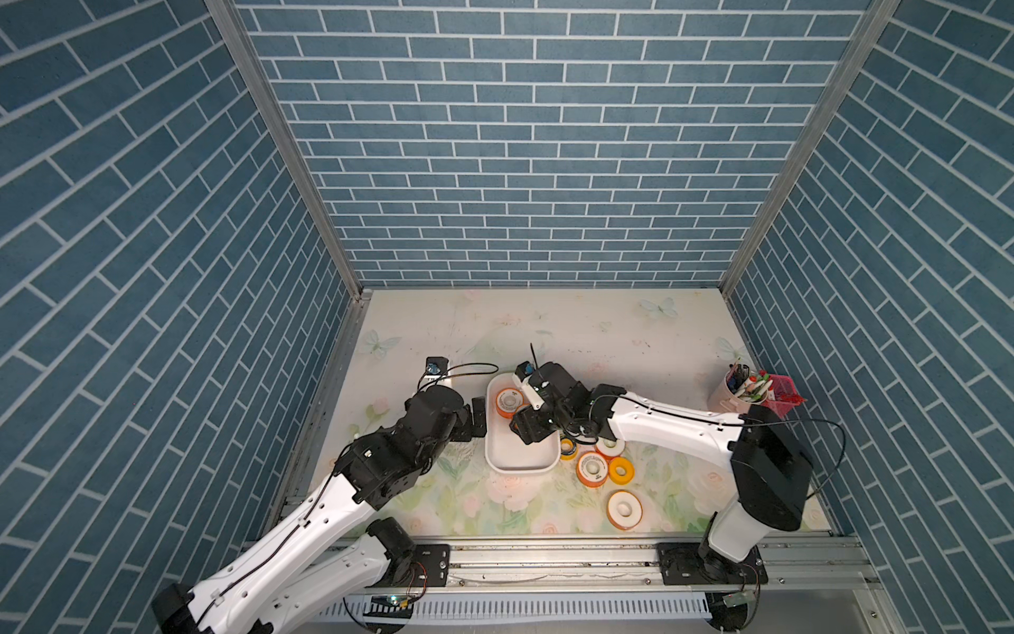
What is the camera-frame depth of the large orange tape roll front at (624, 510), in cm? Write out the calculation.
Actual size: about 7.6 cm
Edges: (616, 527), (633, 493)
Size in pixels = sqrt((633 - 616)^2 + (527 - 493)^2) = 38 px
Focal length: about 390 px
Distance = focal length * actual size / size in pixels = 390 * 7.6 / 38 = 78.0 cm
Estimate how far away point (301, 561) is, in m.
0.440
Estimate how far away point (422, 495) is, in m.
0.843
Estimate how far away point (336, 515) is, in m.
0.452
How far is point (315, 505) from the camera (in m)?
0.456
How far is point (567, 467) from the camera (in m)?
0.881
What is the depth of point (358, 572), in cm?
58.4
